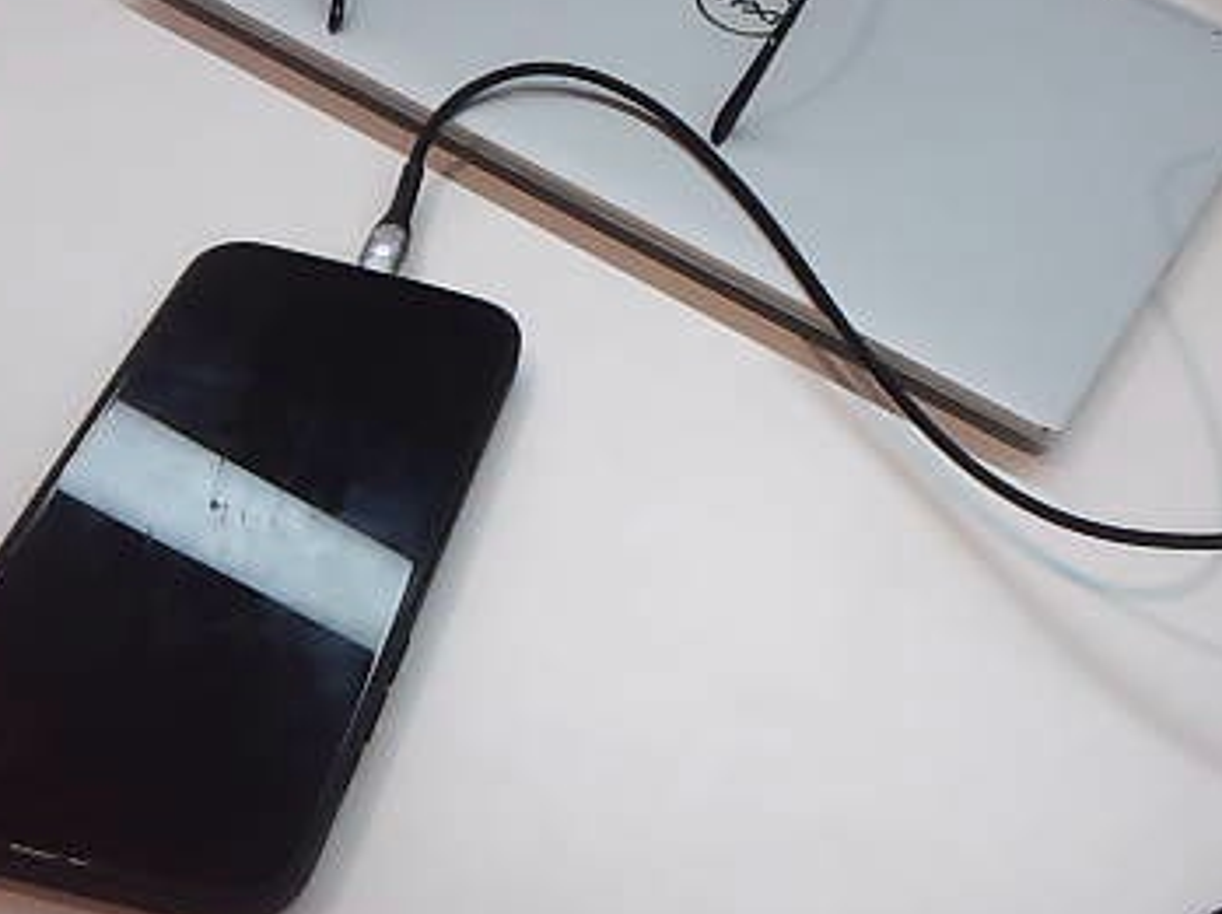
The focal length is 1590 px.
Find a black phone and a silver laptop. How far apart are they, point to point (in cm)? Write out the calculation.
Black phone: at (131, 723), depth ≈ 30.0 cm
Silver laptop: at (989, 134), depth ≈ 46.4 cm
Difference across the image ≈ 23.5 cm
Depth difference = 46.4 − 30.0 = 16.4 cm
Total distance = √(difference across the image² + depth difference²) = √(23.5² + 16.4²) = 28.7 cm
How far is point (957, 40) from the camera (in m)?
0.49
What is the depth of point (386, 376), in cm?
36.6
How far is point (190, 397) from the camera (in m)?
0.35
